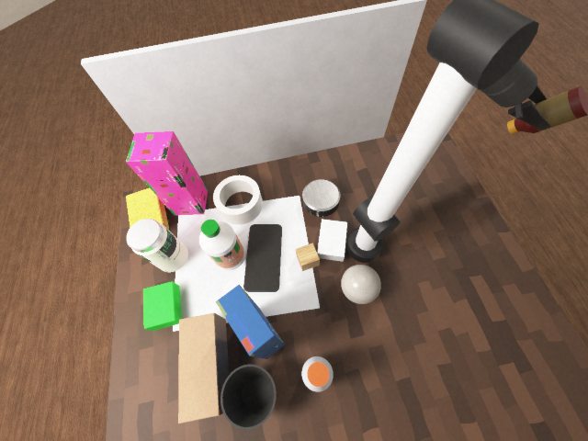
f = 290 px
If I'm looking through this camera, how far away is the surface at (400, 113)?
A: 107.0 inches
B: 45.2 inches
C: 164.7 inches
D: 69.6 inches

D

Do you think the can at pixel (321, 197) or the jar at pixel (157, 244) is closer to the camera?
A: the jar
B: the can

A

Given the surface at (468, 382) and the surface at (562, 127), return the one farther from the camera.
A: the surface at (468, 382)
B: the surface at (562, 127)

B

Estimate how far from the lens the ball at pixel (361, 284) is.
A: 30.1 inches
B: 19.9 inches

B

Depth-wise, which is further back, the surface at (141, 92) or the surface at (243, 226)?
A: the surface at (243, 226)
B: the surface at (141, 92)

B

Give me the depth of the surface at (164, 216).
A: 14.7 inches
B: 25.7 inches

B

